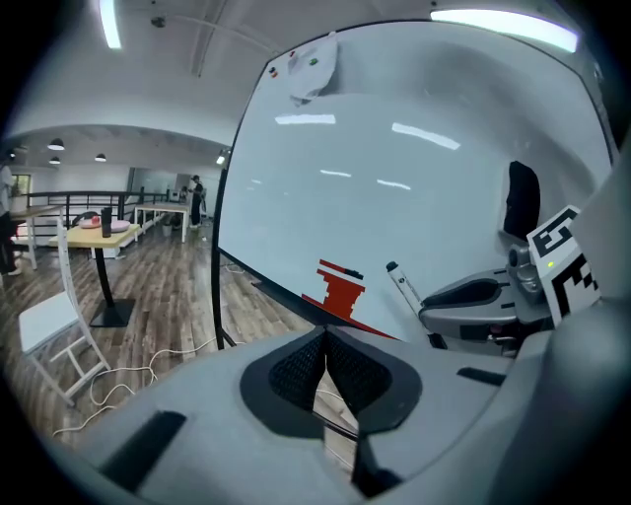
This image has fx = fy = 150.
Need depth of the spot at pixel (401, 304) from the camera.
Roughly 227 millimeters.
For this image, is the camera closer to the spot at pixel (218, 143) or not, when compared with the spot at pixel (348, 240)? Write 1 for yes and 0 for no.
0
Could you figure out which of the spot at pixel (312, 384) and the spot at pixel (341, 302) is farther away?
The spot at pixel (341, 302).
